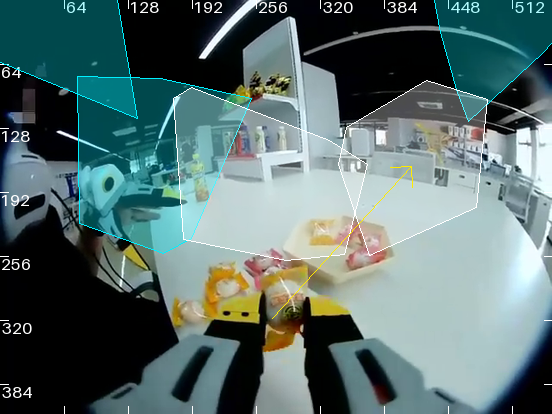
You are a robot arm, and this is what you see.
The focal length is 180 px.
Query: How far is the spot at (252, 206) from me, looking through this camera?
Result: It's 64.9 cm away.
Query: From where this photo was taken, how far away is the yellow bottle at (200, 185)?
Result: Maybe 74.8 cm.
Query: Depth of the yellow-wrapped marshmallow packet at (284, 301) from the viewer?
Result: I'd say 9.8 cm.
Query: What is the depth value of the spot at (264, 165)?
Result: Roughly 103.2 cm from the viewpoint.
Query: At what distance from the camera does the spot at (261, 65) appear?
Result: Approximately 120.7 cm.
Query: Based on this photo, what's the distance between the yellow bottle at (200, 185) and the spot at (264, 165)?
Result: Straight line: 41.0 cm.
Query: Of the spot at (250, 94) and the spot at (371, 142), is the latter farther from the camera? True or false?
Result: true
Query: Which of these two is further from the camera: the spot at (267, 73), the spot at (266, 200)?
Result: The more distant is the spot at (267, 73).
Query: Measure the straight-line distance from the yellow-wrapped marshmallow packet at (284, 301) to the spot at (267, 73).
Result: Looks like 160.2 cm.
